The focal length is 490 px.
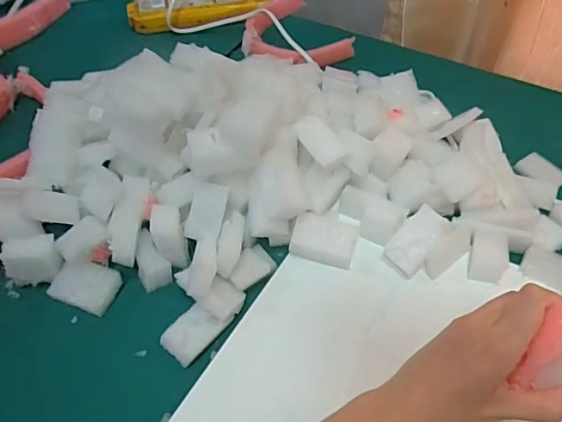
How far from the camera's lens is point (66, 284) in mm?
391

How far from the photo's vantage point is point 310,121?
0.423 metres

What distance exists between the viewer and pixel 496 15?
0.622 meters

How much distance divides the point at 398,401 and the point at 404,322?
98 mm

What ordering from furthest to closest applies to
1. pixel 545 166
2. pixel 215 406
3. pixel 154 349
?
pixel 545 166 → pixel 154 349 → pixel 215 406

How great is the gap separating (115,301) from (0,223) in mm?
117

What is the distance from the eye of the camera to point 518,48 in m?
0.554

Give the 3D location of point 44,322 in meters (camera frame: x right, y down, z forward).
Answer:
(-0.179, 0.085, 0.382)

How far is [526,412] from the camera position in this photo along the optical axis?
264 millimetres

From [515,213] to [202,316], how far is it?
276 millimetres

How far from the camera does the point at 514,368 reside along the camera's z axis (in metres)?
0.262

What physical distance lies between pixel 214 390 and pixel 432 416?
0.149 metres

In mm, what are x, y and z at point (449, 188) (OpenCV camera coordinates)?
(139, -19, 396)

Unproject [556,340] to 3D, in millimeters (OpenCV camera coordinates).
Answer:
(144, 68, 249)

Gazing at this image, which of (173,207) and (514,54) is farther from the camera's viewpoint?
(514,54)

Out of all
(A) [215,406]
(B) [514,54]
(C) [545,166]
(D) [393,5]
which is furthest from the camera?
(D) [393,5]

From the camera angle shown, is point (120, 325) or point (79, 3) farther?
point (79, 3)

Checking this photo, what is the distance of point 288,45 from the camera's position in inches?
23.34

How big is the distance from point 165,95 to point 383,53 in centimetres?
37.9

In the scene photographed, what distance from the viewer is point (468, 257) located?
400mm

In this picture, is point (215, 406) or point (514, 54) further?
point (514, 54)

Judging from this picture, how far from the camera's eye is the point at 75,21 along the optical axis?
667mm

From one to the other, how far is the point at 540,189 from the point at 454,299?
0.167 m
